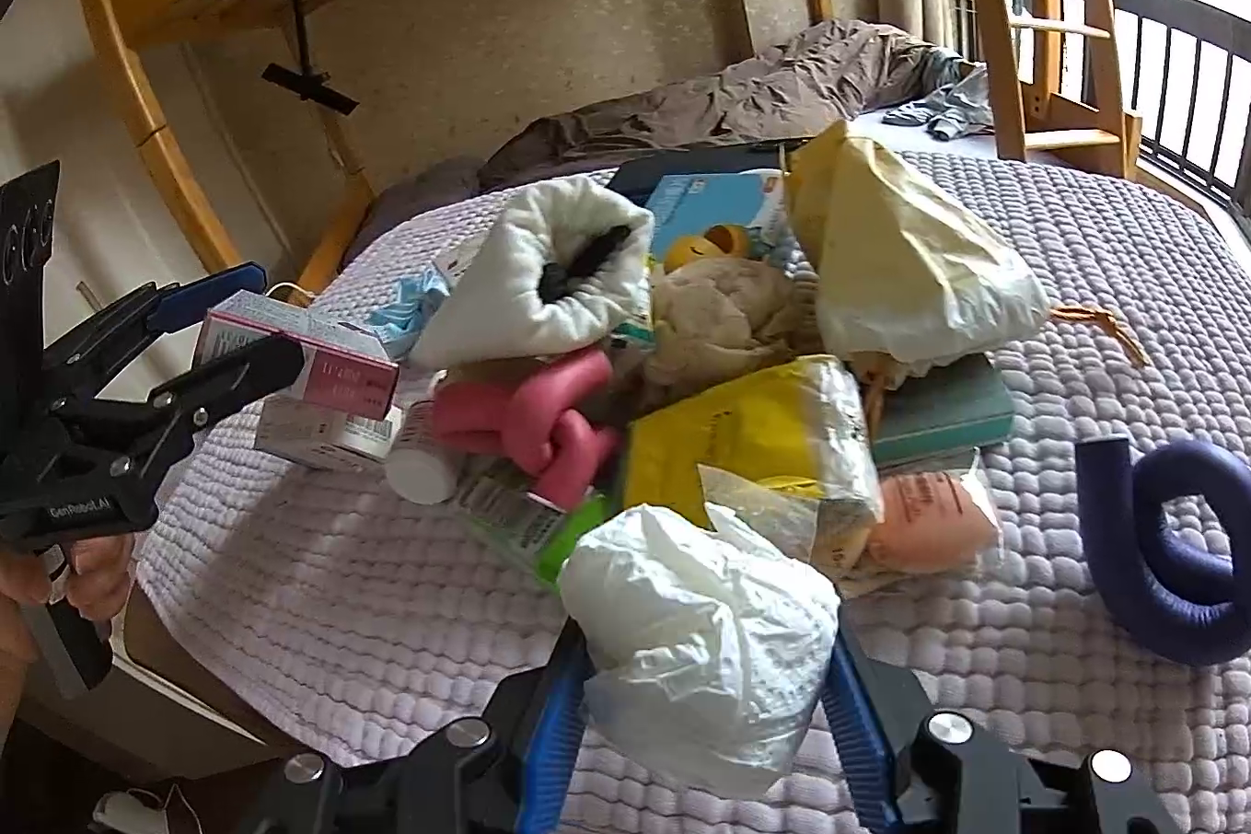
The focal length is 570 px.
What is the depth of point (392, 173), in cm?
176.3
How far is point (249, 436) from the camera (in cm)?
28.8
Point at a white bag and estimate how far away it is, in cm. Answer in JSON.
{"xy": [708, 631], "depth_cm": 9.0}
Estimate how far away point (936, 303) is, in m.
0.163
